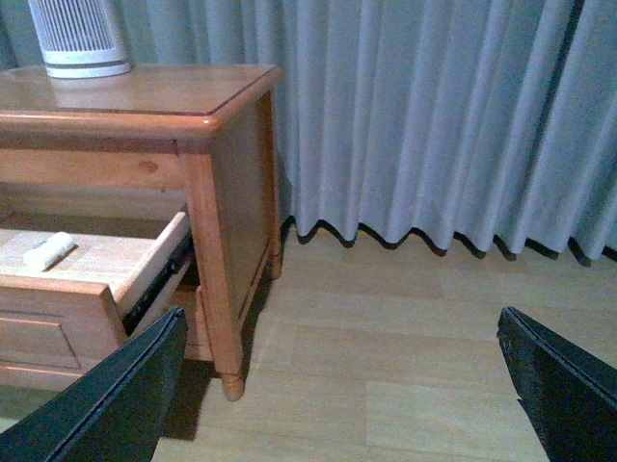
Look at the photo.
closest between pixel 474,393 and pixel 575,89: pixel 474,393
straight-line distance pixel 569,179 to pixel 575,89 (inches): 9
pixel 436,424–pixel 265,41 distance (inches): 32
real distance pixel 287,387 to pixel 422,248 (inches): 24
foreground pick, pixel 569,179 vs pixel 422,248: pixel 569,179
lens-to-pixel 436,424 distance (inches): 25
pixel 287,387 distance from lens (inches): 27
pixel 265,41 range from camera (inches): 33
